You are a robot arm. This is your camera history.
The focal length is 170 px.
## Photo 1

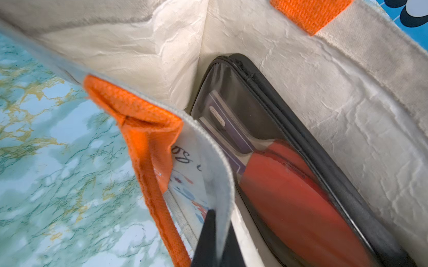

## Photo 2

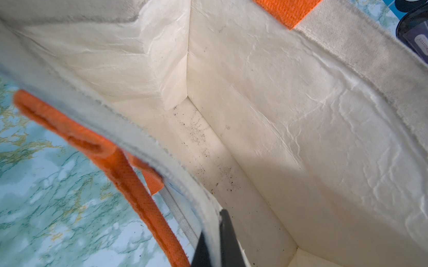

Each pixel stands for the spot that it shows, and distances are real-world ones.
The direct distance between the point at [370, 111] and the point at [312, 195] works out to 12 centimeters.
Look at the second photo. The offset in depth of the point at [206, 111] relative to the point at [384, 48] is 19 centimeters.
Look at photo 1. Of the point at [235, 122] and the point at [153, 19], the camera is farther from the point at [235, 122].
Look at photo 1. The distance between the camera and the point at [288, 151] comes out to 19 centimeters.
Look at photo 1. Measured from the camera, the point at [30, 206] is 24 centimeters away.
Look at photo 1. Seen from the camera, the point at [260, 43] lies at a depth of 16 centimeters.
